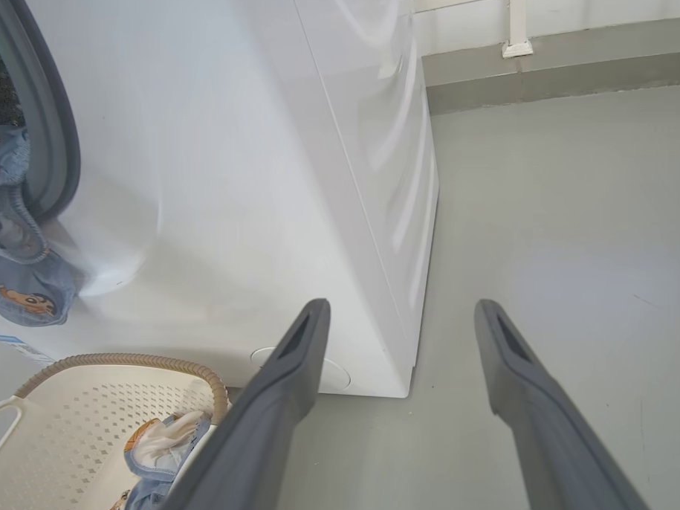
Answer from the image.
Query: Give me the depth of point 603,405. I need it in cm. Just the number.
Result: 33.8
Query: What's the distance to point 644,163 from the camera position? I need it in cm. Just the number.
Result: 55.5
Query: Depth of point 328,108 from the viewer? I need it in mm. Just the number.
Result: 221
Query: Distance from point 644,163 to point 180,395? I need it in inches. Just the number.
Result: 30.3
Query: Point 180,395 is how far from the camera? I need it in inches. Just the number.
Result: 17.3
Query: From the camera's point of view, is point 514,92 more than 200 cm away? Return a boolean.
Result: False
